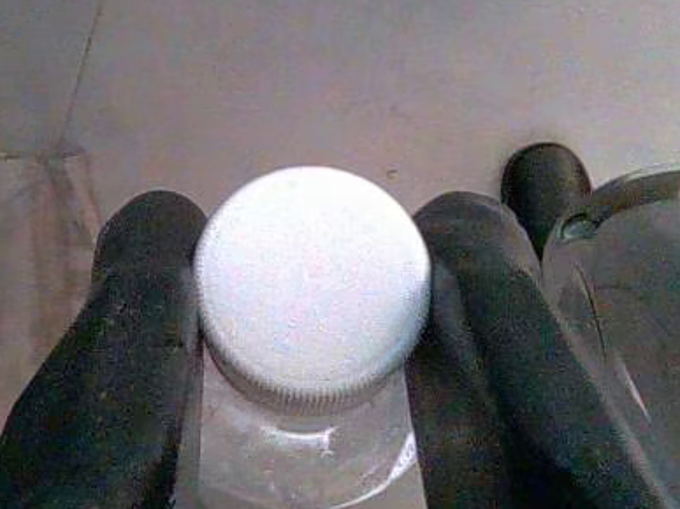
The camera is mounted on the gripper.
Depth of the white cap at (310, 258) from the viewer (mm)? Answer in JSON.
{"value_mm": 85}

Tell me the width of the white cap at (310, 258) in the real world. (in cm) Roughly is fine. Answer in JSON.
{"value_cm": 3}

